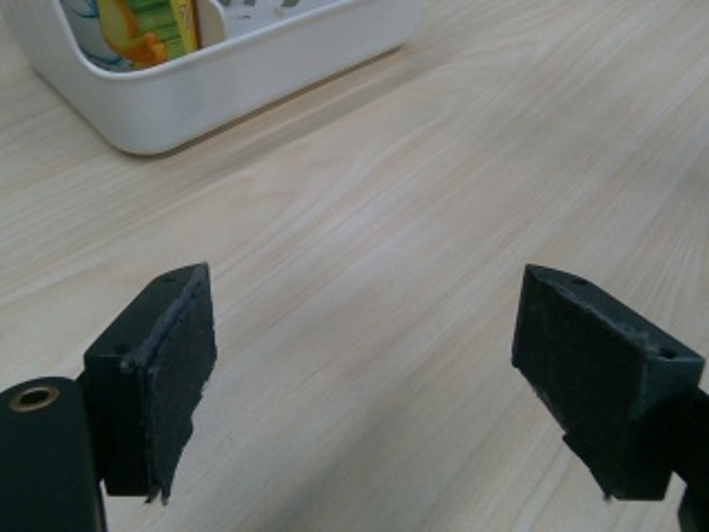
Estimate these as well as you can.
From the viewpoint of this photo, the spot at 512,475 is 162 millimeters away.
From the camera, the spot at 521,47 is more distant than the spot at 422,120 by 70 millimeters.
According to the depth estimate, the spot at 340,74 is 297 millimeters from the camera.
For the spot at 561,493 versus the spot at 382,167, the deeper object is the spot at 382,167.
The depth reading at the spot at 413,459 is 160 millimeters.
